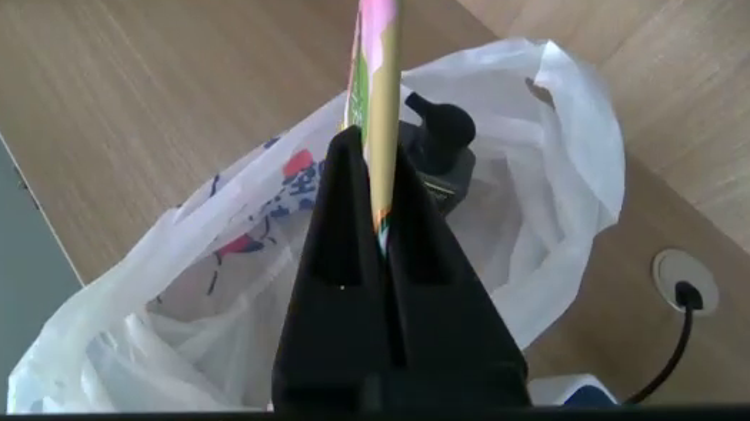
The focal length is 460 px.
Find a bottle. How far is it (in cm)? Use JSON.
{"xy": [436, 140], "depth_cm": 26.8}
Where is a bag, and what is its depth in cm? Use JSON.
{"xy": [157, 341], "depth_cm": 30.4}
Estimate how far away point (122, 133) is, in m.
0.368
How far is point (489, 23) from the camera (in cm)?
49.0
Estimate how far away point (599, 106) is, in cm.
25.9
